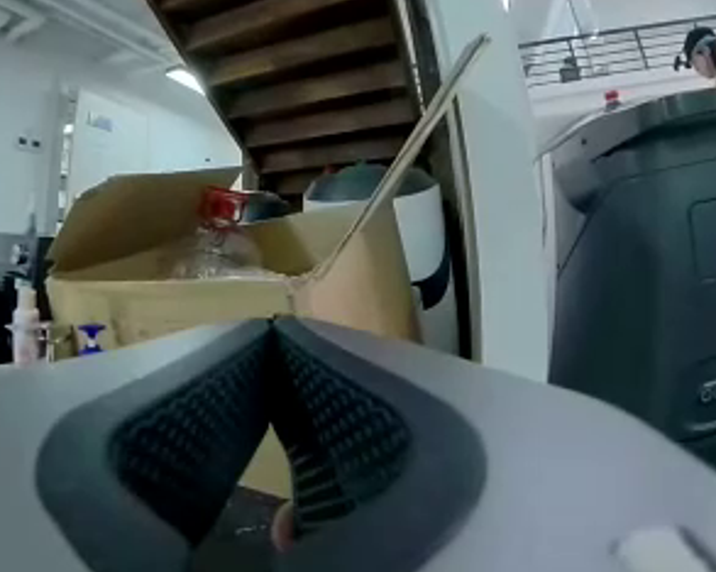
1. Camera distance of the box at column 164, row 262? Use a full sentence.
Along the camera's viewing axis, the box at column 164, row 262 is 0.86 metres out.
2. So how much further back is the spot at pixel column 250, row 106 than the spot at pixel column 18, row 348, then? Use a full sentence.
The spot at pixel column 250, row 106 is farther from the camera than the spot at pixel column 18, row 348 by 1.54 metres.
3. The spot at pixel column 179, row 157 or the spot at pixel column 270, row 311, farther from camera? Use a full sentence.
When the spot at pixel column 179, row 157 and the spot at pixel column 270, row 311 are compared by camera distance, the farther is the spot at pixel column 179, row 157.
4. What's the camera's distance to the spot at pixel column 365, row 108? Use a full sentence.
The depth of the spot at pixel column 365, row 108 is 2.05 metres.
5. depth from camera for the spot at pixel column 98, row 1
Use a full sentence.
From the lens, the spot at pixel column 98, row 1 is about 1.44 metres away.
